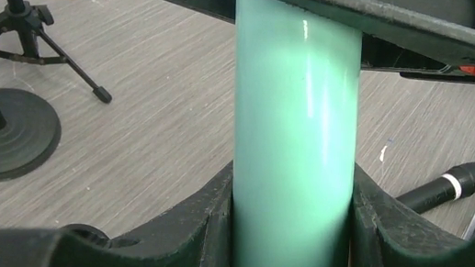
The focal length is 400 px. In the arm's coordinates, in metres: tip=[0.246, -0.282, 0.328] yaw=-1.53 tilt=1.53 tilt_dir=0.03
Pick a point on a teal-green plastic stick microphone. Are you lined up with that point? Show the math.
Teal-green plastic stick microphone: at (298, 126)
Going straight down, the gripper lands at: (289, 166)
Gap right in the picture ≈ -0.013 m, ignoring height (the point only appears right of the landing spot because of the viewpoint)
Gap up in the picture ≈ -0.022 m, ignoring height (the point only appears above the landing spot because of the viewpoint)
Picture right, in the arm's axes = (cos(yaw), sin(yaw)) = (cos(-1.53), sin(-1.53)) = (0.041, -0.999)
Picture up, in the arm's axes = (-sin(yaw), cos(yaw)) = (0.999, 0.041)
Move = gap right × picture right + gap up × picture up = -0.013 × (0.041, -0.999) + (-0.022) × (0.999, 0.041) = (-0.023, 0.012) m
New position = tip + move = (0.246, -0.282) + (-0.023, 0.012) = (0.223, -0.270) m
Distance to move = √((-0.023)² + 0.012²) = 0.026 m
Lined up (within 0.02 m)? 0.026 ≥ 0.02, so no
